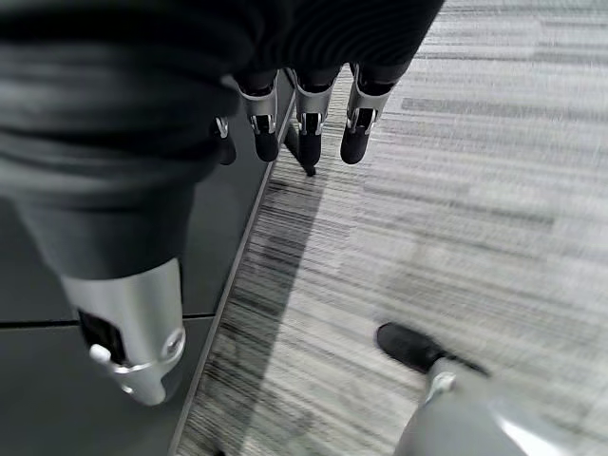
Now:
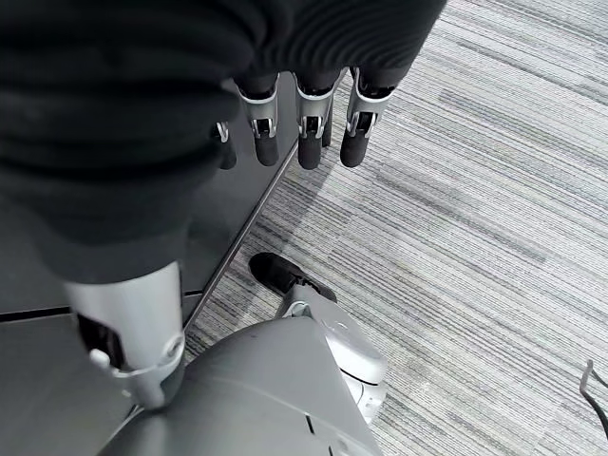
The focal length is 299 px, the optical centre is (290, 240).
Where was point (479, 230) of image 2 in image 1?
[475, 211]
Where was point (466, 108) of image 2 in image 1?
[430, 108]
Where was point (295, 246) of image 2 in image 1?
[306, 268]
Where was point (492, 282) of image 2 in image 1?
[506, 257]
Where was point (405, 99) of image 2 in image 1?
hidden
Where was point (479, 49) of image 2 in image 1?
[427, 56]
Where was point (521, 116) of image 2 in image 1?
[484, 99]
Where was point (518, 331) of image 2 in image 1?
[548, 300]
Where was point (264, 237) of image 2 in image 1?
[277, 267]
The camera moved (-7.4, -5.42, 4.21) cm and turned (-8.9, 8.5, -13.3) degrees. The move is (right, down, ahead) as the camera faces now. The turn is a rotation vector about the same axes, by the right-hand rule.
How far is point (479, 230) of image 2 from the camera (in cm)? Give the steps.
Match in image 1: (475, 211)
Lens distortion: small
Without the rotation = (475, 211) rotated by (8.9, -8.5, 13.3) degrees = (428, 204)
Parallax in x = 428 - 479 = -51 px
Pixels from centre = 428 - 290 = 138 px
Depth = (focal length * move right - pixels from centre * move ahead) / parallax = (299 * (-7.4) - 138 * 4.21) / (-51) = (-2212.6 - 580.98) / (-51) = -2793.58 / (-51) = 54.8 cm
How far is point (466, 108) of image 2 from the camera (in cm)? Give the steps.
Match in image 1: (430, 108)
Lens distortion: small
Without the rotation = (430, 108) rotated by (8.9, -8.5, 13.3) degrees = (419, 92)
Parallax in x = 419 - 466 = -47 px
Pixels from centre = 419 - 290 = 129 px
Depth = (focal length * move right - pixels from centre * move ahead) / parallax = (299 * (-7.4) - 129 * 4.21) / (-47) = (-2212.6 - 543.09) / (-47) = -2755.69 / (-47) = 58.6 cm
